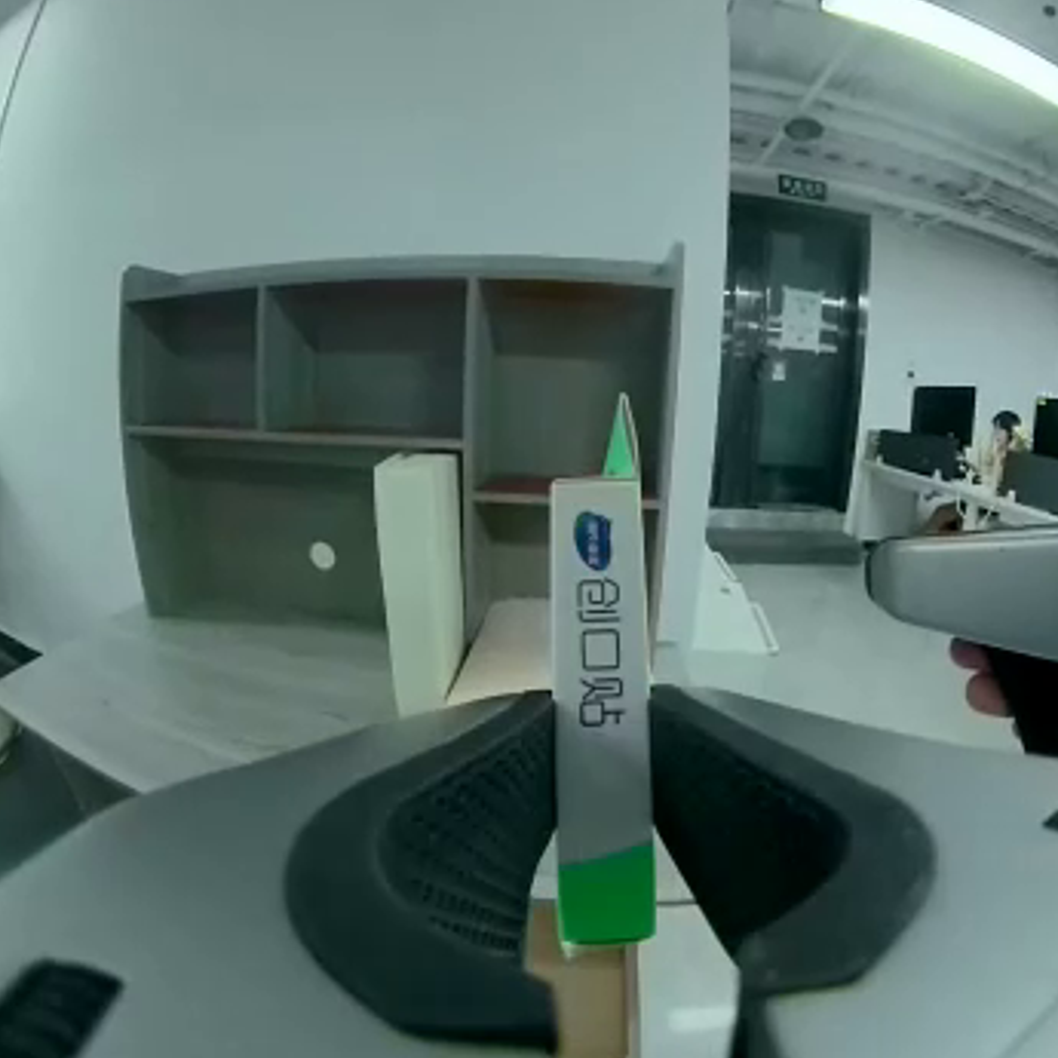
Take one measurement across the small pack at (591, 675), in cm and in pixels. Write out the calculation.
Physical span ~ 2.3 cm
Edge pixels: (554, 677), (649, 674)
Apparent span = sqrt((649 - 554)**2 + (677 - 674)**2) = 95 px
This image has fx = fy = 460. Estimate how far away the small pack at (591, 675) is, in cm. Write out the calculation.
Distance from the camera = focal length * physical span / apparent span = 460 * 2.3 / 95 = 11.1 cm
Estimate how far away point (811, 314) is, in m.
3.398
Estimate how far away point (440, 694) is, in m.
0.490
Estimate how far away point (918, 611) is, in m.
0.114
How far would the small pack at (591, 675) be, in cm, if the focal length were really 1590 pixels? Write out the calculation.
Distance from the camera = focal length * physical span / apparent span = 1590 * 2.3 / 95 = 38.5 cm
